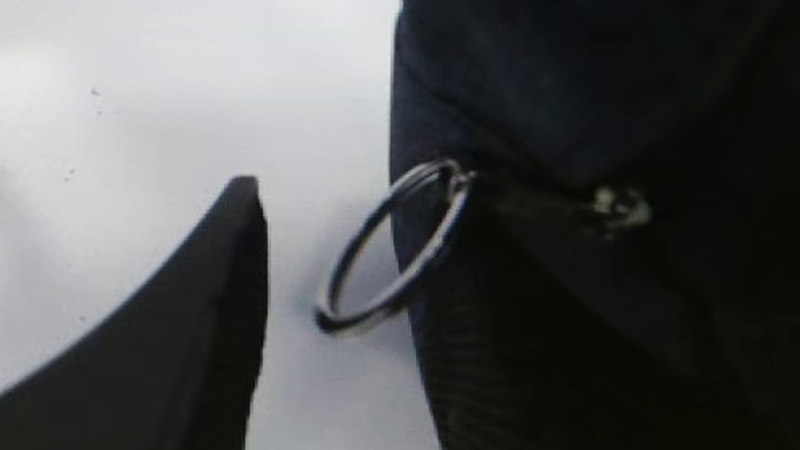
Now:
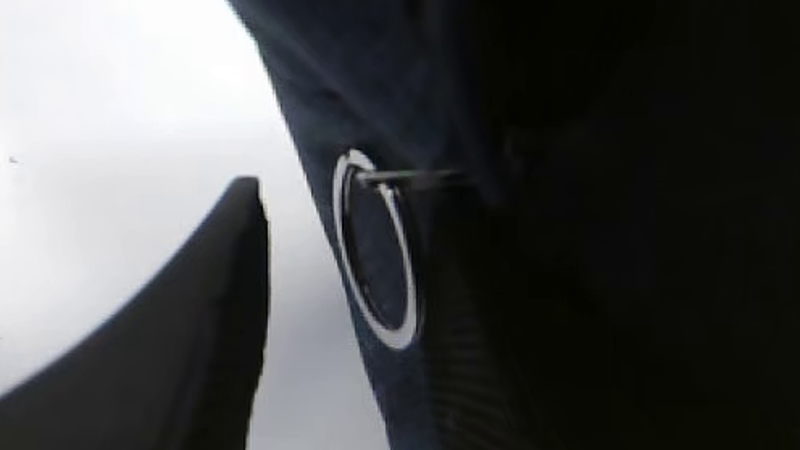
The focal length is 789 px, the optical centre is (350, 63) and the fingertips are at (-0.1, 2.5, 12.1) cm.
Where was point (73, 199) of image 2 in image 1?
[153, 138]
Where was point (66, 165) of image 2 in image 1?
[149, 104]
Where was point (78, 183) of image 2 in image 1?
[159, 123]
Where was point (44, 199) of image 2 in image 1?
[124, 134]
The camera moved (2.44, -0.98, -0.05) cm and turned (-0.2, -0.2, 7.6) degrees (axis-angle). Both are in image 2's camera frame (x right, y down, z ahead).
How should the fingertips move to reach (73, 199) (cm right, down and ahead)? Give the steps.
Match in image 1: (153, 138)
Lens distortion: small
With the camera's turn undone = (153, 138) rotated by (0.2, 0.2, -7.6) degrees = (167, 160)
Shift in x = 167 - 73 = 94 px
Pixels from centre = 167 - 350 = -183 px
Depth = (focal length * move right - pixels from centre * move ahead) / shift = (789 * 2.44 - (-183) * (-0.05)) / 94 = (1925.16 - 9.15) / 94 = 1916.01 / 94 = 20.4 cm
Right of the camera = (x - centre x) * depth / focal length = (73 - 350) * 20.4 / 789 = -7.2 cm
Down from the camera = (y - centre y) * depth / focal length = (199 - 63) * 20.4 / 789 = 3.5 cm
From the fingertips = (right, down, depth) - fingertips = (-7.2, 3.5, 20.4) - (-0.1, 2.5, 12.1) = (-7.1, 1.0, 8.3) cm
If I closed now, would that point be between the fingertips? no
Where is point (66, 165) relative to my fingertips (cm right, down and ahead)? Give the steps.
Match in image 1: (149, 104)
Lens distortion: small
With the camera's turn undone = (149, 104) rotated by (0.2, 0.2, -7.6) degrees = (159, 127)
Shift in x = 159 - 66 = 93 px
Pixels from centre = 159 - 350 = -191 px
Depth = (focal length * move right - pixels from centre * move ahead) / shift = (789 * 2.44 - (-191) * (-0.05)) / 93 = (1925.16 - 9.55) / 93 = 1915.61 / 93 = 20.6 cm
Right of the camera = (x - centre x) * depth / focal length = (66 - 350) * 20.6 / 789 = -7.4 cm
Down from the camera = (y - centre y) * depth / focal length = (165 - 63) * 20.6 / 789 = 2.7 cm
From the fingertips = (right, down, depth) - fingertips = (-7.4, 2.7, 20.6) - (-0.1, 2.5, 12.1) = (-7.3, 0.2, 8.5) cm
If I closed now, would that point be between the fingertips? no
